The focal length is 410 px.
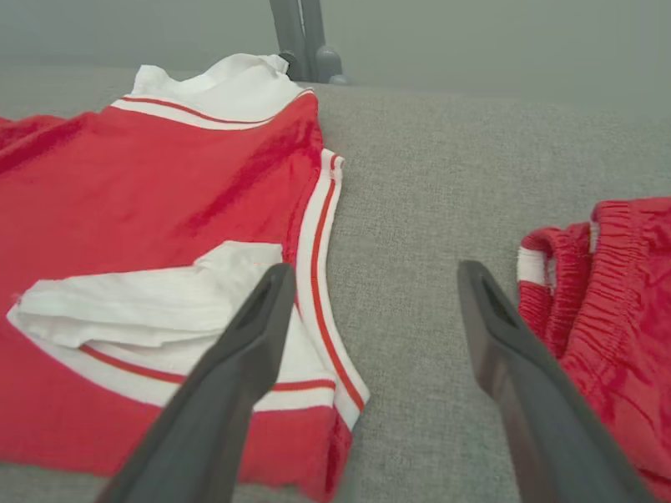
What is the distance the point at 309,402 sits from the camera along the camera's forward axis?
172 millimetres

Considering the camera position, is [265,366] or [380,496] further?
[380,496]

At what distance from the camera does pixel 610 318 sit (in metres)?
0.155

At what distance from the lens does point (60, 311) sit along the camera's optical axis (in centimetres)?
17.9

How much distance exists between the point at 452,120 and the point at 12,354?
28.3cm

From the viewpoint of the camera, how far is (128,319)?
7.14 inches

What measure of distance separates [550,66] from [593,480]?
55.9cm

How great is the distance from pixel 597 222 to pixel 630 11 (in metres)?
0.404

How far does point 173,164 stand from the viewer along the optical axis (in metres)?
0.265

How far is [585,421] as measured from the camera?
64 millimetres

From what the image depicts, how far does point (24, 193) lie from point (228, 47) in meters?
0.402

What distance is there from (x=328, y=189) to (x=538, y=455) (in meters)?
0.191

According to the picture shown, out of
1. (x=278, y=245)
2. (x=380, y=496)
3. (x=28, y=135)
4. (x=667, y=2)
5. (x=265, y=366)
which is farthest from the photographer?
(x=667, y=2)

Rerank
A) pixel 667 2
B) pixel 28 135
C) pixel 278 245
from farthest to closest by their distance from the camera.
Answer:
pixel 667 2 → pixel 28 135 → pixel 278 245

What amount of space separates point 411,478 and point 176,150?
23.6 cm

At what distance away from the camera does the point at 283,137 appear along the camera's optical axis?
0.257 m

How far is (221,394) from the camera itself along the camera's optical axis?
7.2 cm

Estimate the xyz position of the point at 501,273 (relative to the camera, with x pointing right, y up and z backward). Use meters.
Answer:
(0.086, -0.011, -0.208)

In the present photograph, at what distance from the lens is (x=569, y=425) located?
0.064 m

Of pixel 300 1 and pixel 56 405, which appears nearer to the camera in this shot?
pixel 56 405

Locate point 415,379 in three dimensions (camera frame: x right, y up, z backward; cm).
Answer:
(3.5, -5.7, -18.1)

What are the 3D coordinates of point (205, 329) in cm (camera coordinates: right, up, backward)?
(-5.6, -3.4, -18.1)

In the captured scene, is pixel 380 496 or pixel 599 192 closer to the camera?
pixel 380 496
